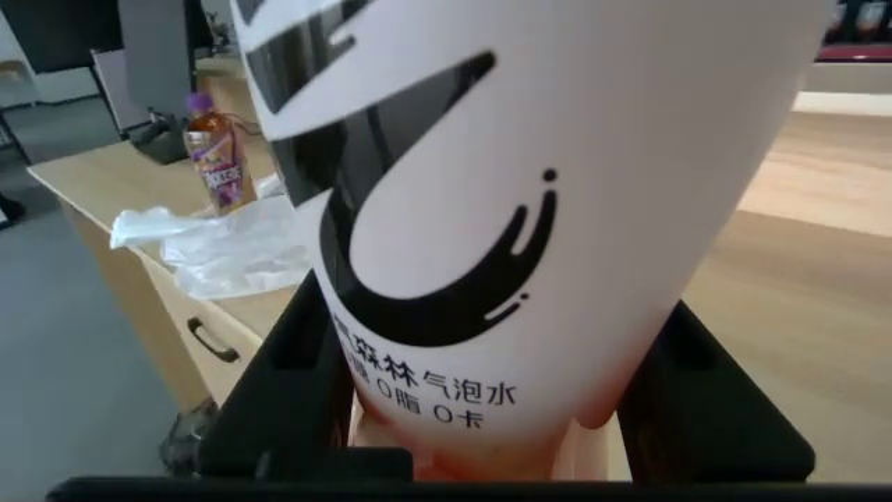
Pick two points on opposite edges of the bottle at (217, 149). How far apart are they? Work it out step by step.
Real span ≈ 5.9 cm
Edge pixels: (194, 160), (239, 140)
Apparent span = √((239 − 194)² + (160 − 140)²) = 49 px
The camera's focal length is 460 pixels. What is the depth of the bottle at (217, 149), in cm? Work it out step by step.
Depth = focal length × real span / apparent span = 460 × 5.9 / 49 = 55.4 cm
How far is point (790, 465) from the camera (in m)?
0.064
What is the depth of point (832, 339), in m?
0.388
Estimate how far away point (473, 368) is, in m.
0.068
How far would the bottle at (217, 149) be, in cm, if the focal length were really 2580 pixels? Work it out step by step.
Depth = focal length × real span / apparent span = 2580 × 5.9 / 49 = 310.7 cm
